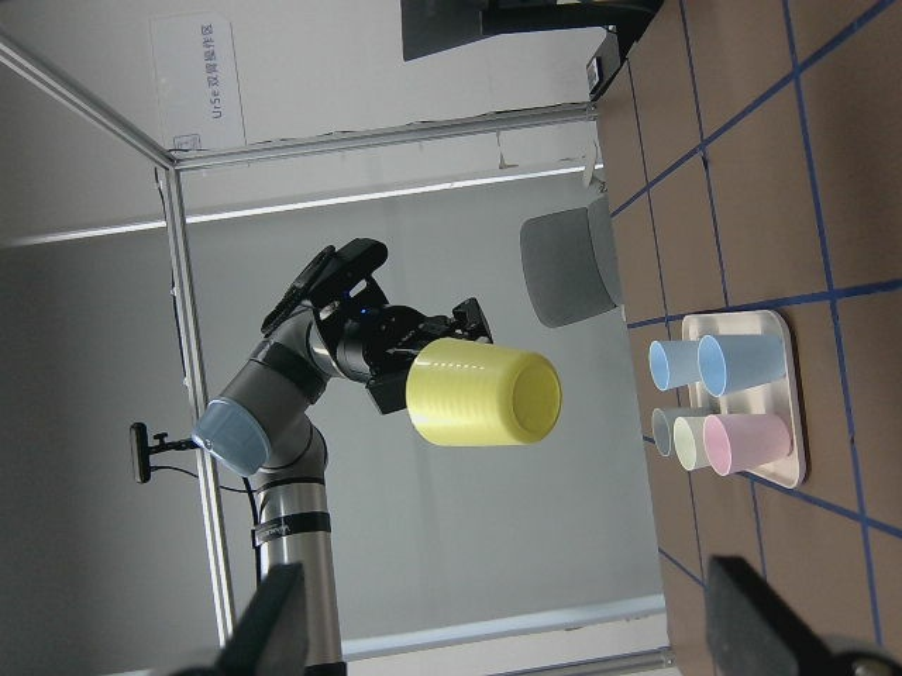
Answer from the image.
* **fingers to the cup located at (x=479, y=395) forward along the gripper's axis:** 33.8 cm
